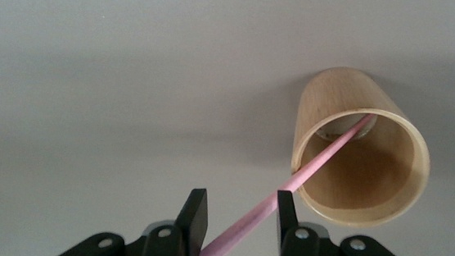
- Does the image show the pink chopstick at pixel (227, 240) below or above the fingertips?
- below
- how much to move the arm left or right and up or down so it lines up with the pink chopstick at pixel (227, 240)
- left: 0.6 centimeters, down: 0.7 centimeters
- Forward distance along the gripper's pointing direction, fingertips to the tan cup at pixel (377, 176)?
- 6.9 centimeters
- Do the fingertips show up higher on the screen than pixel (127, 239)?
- yes
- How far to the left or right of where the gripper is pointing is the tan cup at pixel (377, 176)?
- right: 9.6 centimeters
